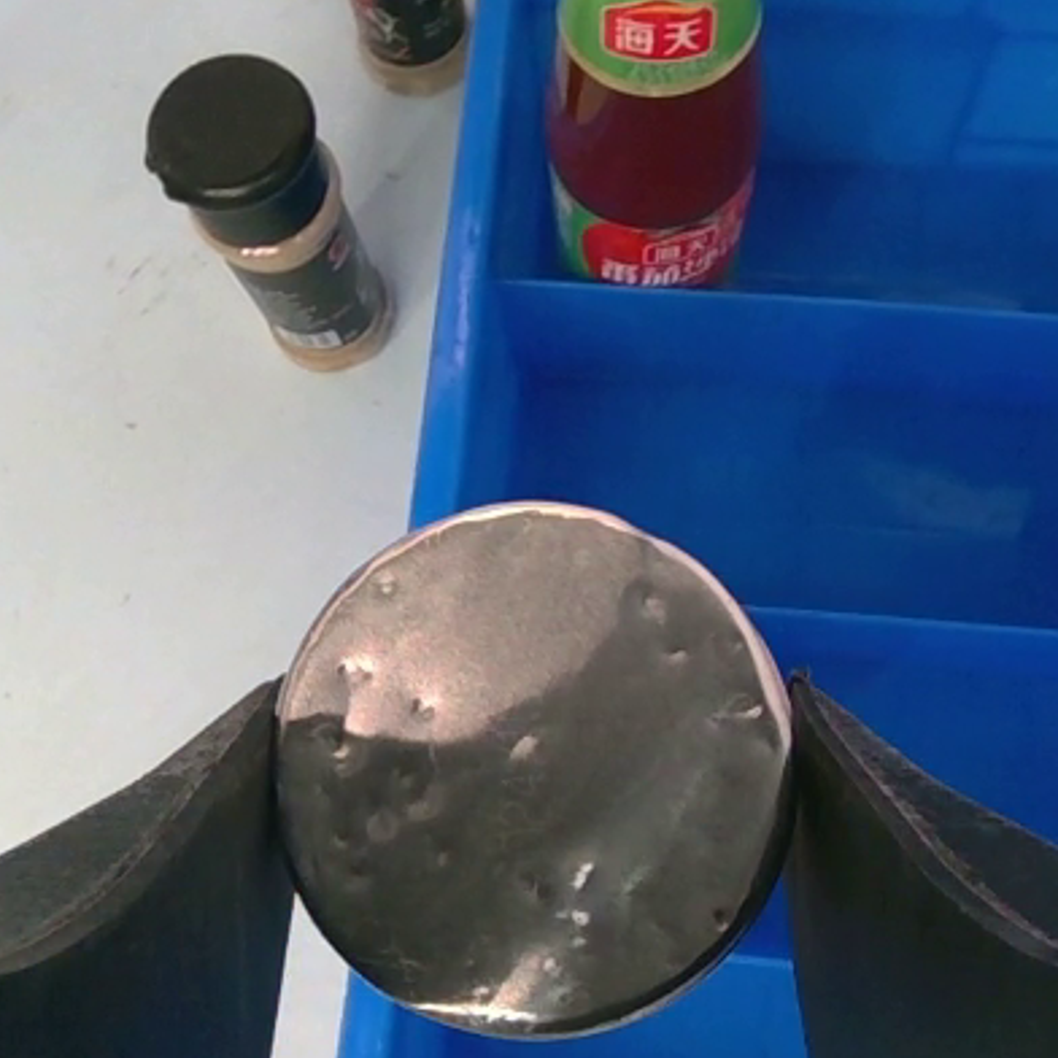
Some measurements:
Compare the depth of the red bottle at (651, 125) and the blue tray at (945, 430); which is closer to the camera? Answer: The red bottle.
